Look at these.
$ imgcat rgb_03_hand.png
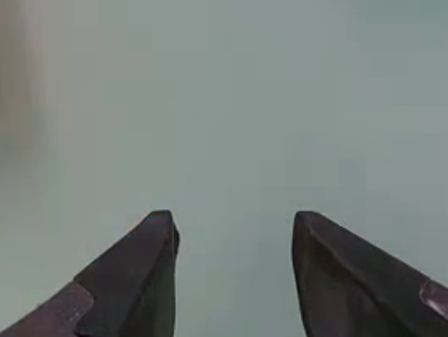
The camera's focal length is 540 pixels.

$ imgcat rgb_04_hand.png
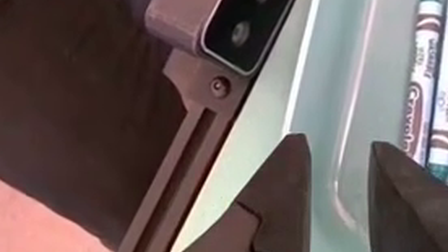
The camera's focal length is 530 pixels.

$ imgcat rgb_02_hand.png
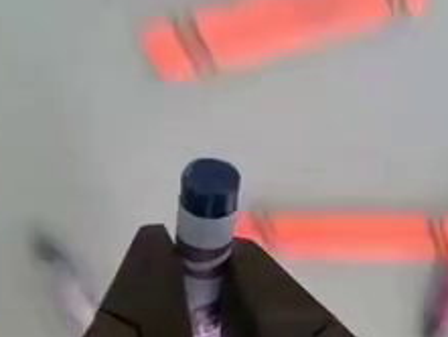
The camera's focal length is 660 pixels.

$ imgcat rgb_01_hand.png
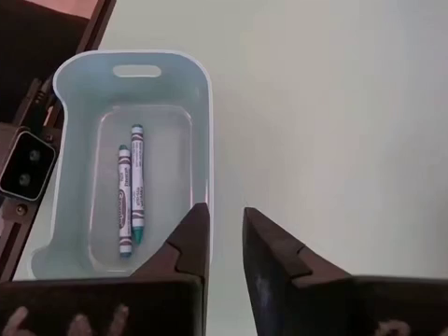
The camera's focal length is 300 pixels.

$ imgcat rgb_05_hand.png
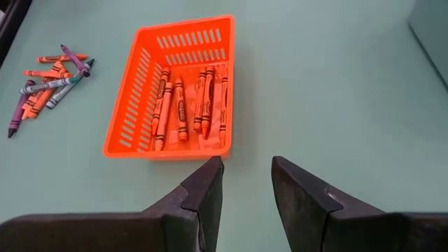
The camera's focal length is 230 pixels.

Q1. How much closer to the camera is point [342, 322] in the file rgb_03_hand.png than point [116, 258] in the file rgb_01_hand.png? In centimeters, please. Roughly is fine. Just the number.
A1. 13

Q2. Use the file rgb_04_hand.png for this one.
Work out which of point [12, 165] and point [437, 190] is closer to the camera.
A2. point [437, 190]

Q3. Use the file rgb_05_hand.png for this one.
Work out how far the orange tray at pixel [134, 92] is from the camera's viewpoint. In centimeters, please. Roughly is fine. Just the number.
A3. 24

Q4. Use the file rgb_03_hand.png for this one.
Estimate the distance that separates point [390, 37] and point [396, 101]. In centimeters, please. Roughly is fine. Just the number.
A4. 3

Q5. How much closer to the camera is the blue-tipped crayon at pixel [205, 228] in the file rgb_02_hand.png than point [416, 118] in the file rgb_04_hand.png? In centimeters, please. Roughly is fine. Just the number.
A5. 9

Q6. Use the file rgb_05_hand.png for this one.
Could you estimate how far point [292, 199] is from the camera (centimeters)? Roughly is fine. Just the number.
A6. 8

